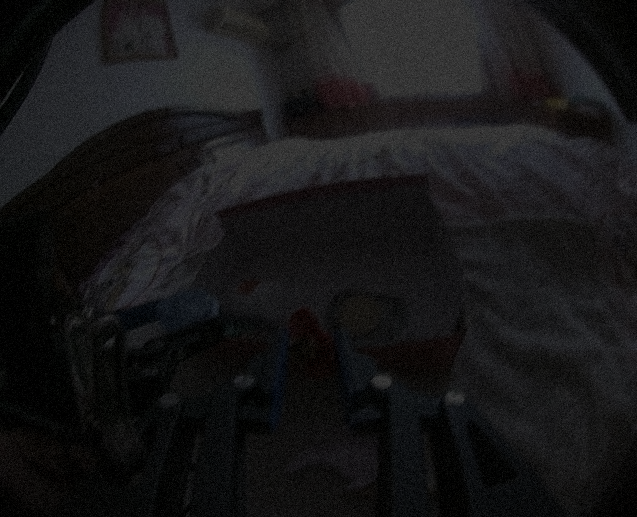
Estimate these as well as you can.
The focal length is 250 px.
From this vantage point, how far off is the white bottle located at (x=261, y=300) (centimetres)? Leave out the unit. 23.3
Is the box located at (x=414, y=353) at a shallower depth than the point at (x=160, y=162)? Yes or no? yes
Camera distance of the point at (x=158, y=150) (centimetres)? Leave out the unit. 99.5
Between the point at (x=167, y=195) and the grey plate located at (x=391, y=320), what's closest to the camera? grey plate located at (x=391, y=320)
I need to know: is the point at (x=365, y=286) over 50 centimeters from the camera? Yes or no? no
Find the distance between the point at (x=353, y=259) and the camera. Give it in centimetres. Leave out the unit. 28.8
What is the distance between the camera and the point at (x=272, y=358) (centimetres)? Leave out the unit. 9.2
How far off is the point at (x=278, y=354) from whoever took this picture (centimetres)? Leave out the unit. 9.4
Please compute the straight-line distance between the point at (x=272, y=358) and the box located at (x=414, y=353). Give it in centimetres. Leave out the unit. 10.6
